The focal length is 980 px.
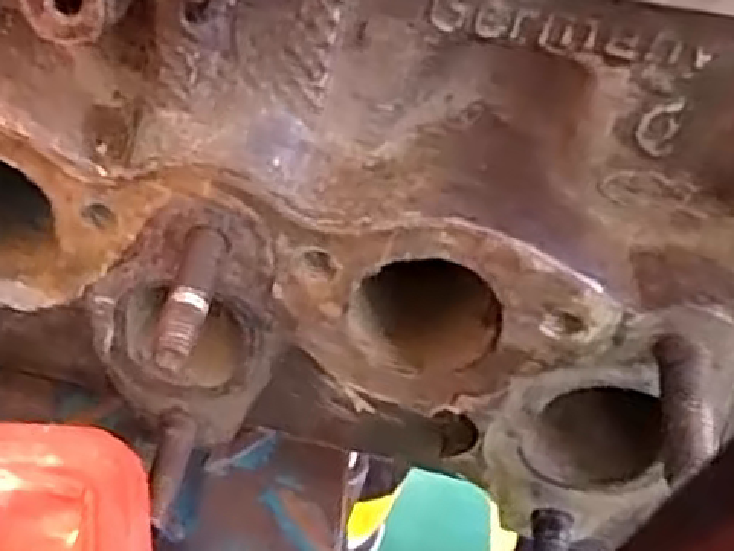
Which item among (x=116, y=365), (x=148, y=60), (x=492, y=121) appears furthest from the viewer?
(x=116, y=365)

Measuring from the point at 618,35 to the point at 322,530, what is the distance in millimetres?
125

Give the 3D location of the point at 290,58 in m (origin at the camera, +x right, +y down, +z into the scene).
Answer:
(-0.014, -0.037, 0.172)

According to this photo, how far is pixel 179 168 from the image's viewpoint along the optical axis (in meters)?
0.177

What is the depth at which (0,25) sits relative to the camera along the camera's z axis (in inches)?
7.29

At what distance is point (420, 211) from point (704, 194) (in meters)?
0.047

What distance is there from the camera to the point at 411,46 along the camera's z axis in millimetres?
173

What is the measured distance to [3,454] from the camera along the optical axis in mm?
193

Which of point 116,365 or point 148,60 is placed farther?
point 116,365

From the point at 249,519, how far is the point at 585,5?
132mm

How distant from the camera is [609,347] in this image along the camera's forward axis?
0.198 m

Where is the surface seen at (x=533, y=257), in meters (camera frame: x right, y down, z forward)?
(0.027, -0.003, 0.184)

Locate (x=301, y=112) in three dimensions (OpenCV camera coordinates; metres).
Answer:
(-0.013, -0.029, 0.179)

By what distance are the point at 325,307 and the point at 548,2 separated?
0.067 metres

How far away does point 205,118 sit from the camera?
177 mm

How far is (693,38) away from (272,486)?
0.431ft

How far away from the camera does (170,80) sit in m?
0.172

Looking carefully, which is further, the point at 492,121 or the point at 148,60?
the point at 492,121

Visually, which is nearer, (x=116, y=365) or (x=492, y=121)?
(x=492, y=121)

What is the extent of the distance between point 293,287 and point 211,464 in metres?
0.067

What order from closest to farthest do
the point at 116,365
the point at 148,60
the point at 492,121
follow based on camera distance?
the point at 148,60
the point at 492,121
the point at 116,365

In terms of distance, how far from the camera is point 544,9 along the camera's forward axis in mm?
167

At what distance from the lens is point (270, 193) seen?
0.179 meters
